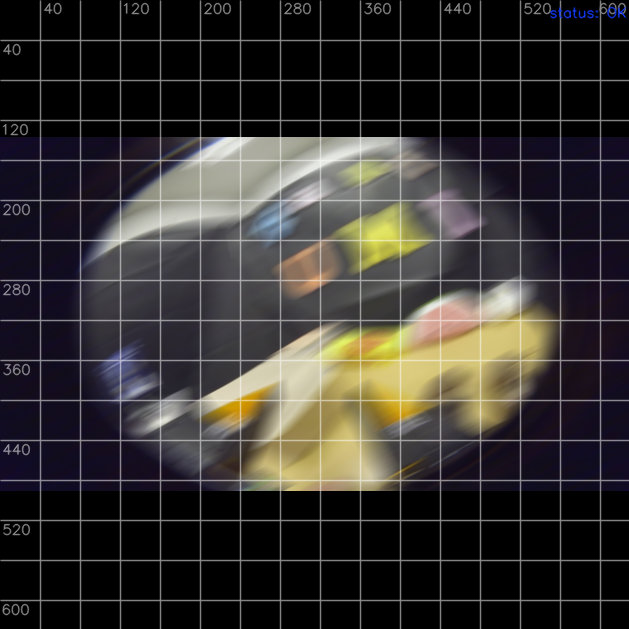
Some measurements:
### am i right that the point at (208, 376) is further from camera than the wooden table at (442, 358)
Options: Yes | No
Yes

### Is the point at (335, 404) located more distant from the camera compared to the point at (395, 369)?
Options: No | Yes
No

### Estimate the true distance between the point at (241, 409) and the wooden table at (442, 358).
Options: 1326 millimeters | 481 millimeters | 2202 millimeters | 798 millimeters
481 millimeters

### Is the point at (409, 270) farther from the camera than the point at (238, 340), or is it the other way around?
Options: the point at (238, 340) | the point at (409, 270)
the point at (238, 340)

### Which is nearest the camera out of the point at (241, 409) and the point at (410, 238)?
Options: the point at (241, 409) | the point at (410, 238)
the point at (241, 409)

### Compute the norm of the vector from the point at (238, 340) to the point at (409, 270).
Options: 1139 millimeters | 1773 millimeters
1139 millimeters

